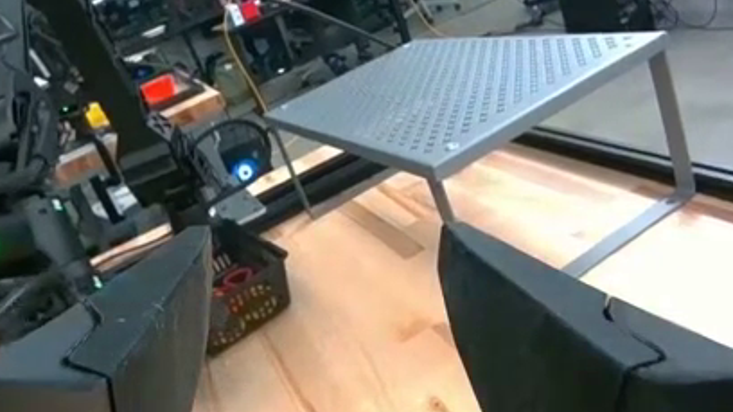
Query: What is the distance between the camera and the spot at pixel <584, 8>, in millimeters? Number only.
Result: 3441
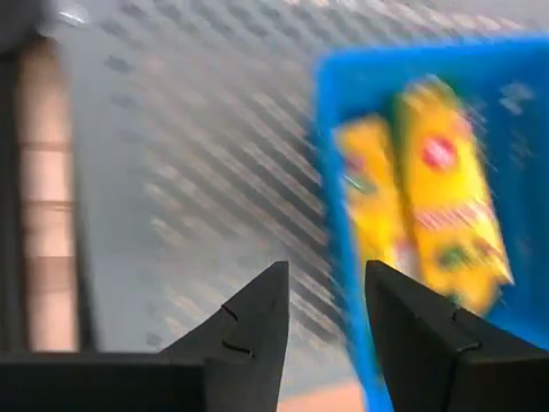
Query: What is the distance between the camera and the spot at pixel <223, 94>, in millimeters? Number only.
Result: 308
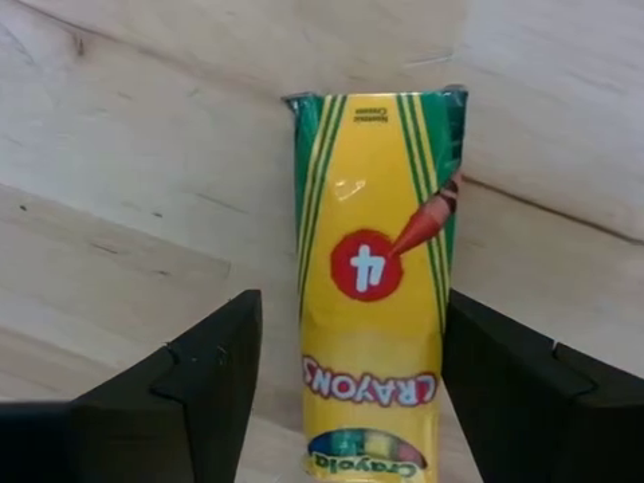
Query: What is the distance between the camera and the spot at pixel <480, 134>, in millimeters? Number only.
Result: 105
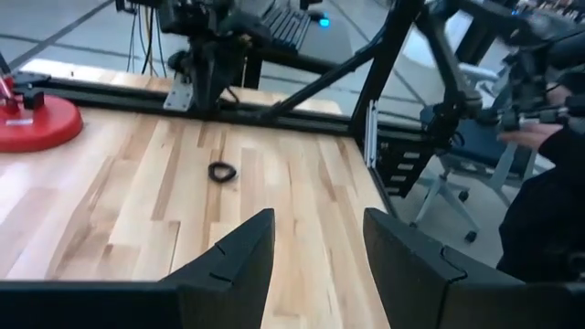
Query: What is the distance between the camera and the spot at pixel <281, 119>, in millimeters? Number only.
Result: 700
